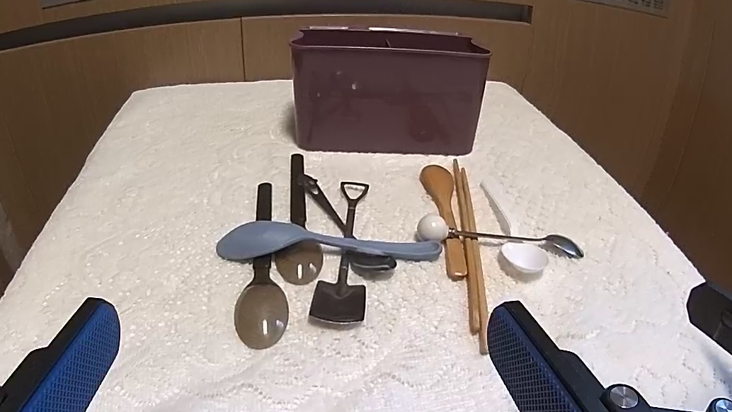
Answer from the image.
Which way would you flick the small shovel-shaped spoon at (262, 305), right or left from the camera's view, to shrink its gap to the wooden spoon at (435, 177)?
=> right
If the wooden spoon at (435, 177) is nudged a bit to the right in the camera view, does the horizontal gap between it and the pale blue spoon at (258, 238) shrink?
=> no
